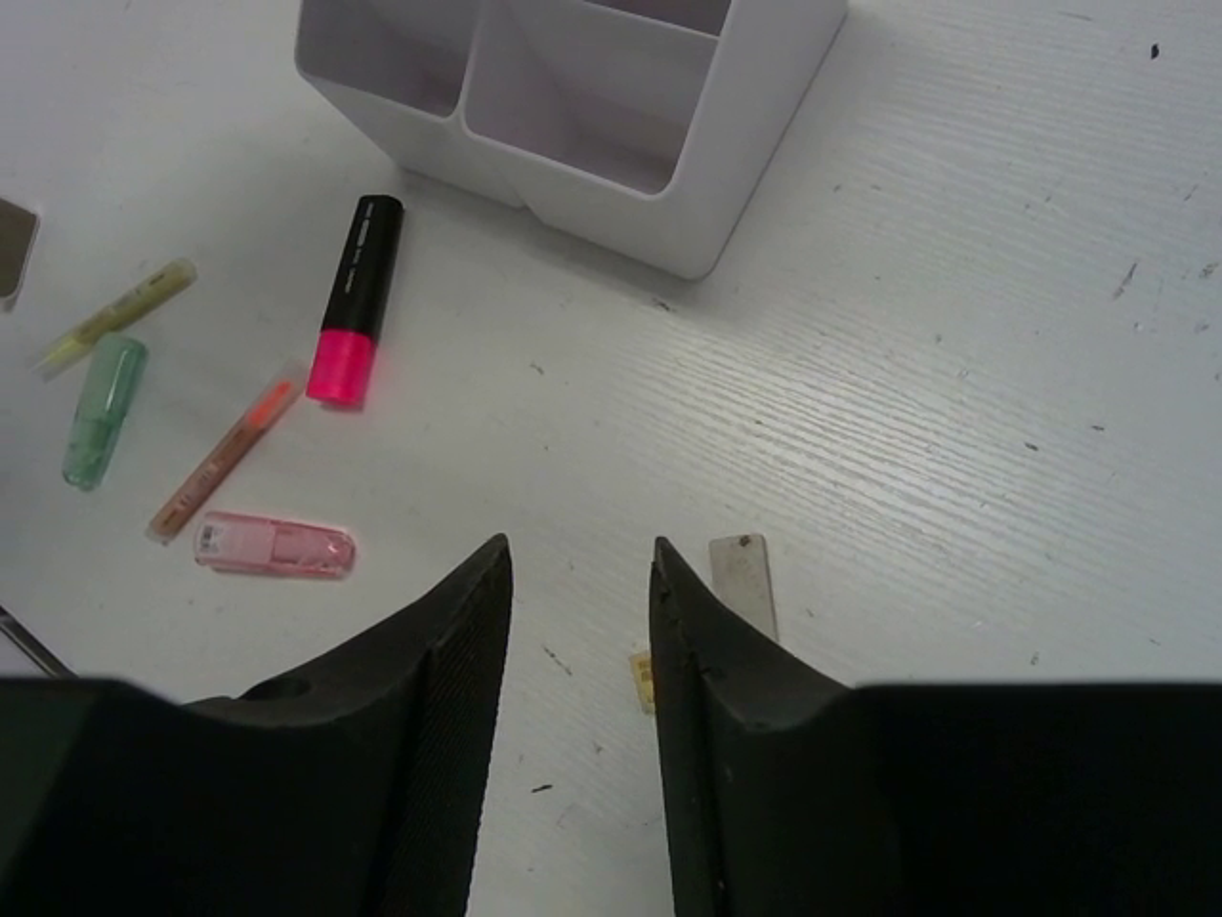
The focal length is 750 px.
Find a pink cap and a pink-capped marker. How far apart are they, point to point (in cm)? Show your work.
Pink cap: at (340, 371), depth ≈ 35.0 cm
Pink-capped marker: at (235, 543), depth ≈ 35.1 cm
Gap across the image ≈ 9.5 cm
Depth gap = 35.1 - 35.0 = 0.1 cm
Distance = √(gap across the image² + depth gap²) = √(9.5² + 0.1²) = 9.5 cm
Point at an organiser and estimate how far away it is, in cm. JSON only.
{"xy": [631, 119], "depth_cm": 30.8}
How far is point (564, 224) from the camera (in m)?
0.327
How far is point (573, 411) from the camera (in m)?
0.324
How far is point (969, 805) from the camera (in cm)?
3.0
